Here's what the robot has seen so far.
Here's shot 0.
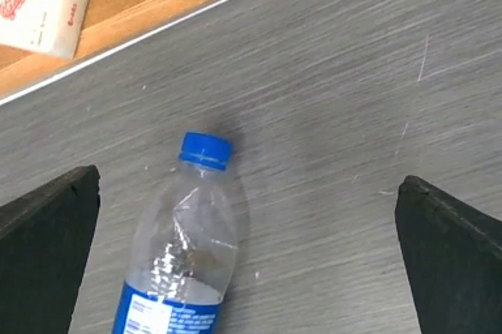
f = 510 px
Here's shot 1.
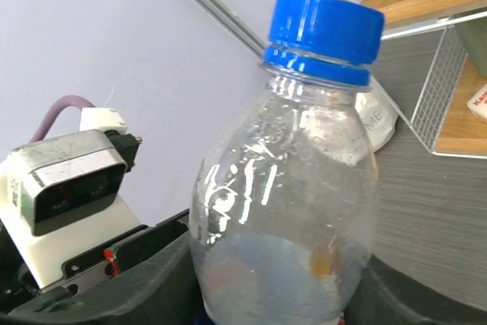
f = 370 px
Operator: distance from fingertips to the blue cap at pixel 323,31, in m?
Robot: 0.087
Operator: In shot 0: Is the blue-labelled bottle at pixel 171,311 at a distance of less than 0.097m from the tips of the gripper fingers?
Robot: No.
